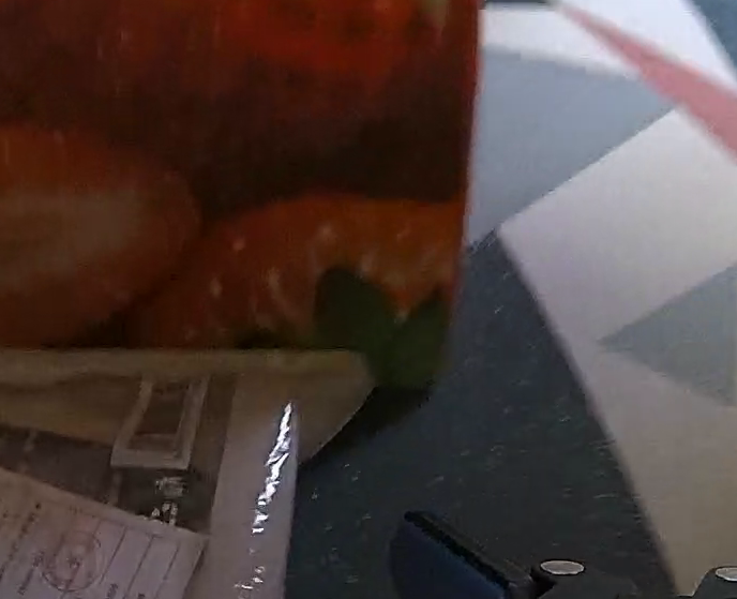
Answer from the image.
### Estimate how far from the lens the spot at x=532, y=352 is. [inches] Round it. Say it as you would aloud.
nine inches

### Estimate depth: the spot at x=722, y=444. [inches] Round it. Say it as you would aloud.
eight inches

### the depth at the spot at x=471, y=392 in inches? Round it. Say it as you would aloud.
nine inches

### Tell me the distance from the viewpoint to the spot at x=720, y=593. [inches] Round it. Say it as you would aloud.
three inches

